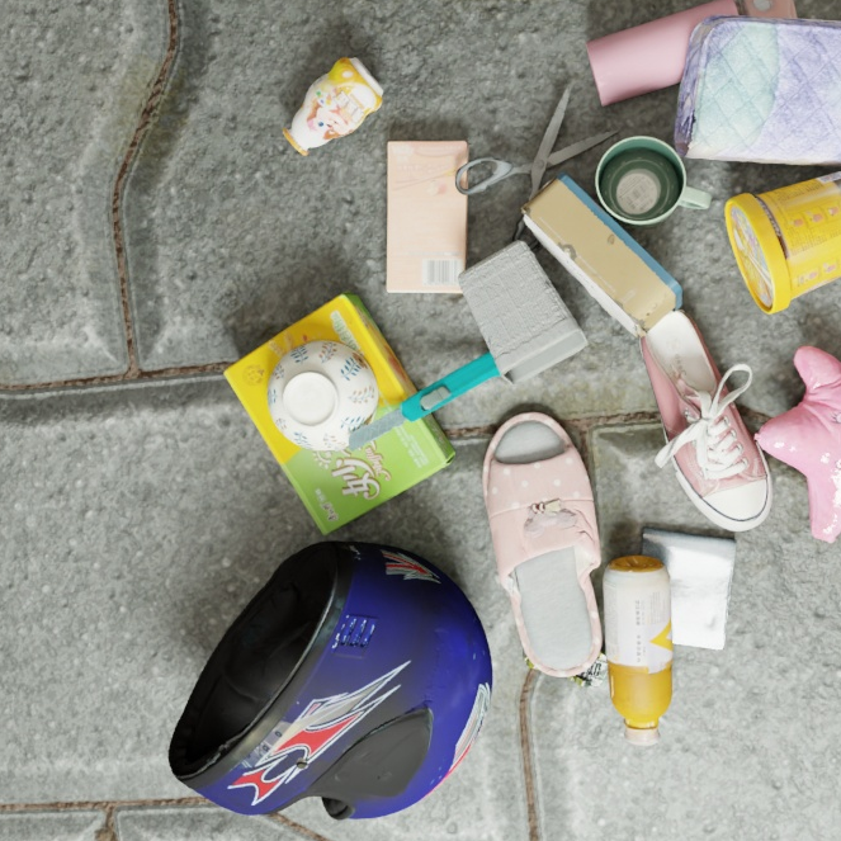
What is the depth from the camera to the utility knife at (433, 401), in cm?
118.4
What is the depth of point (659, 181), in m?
1.097
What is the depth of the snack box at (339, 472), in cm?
122.8
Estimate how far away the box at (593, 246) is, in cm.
113.8
